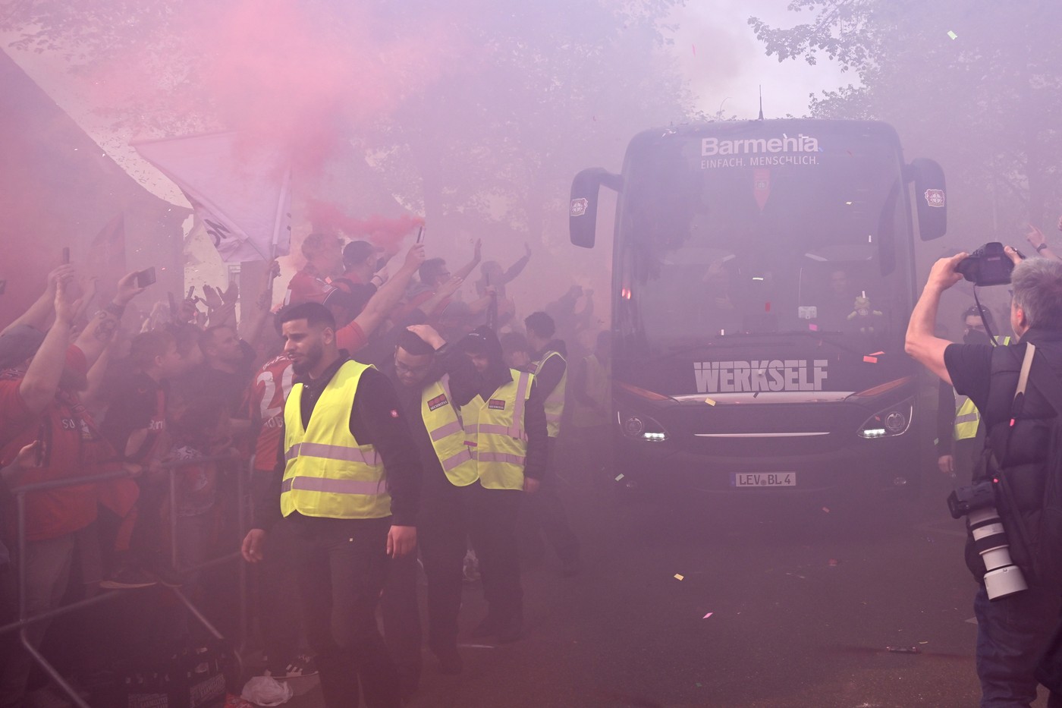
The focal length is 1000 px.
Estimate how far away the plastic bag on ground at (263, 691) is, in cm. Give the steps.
Opposite edges: (241, 691), (292, 691)
True size ~ 24.7 cm
Size in the image = 292 - 241 = 51 px
Depth = focal length * true size / size in the image = 1000 * 24.7 / 51 = 484.3 cm
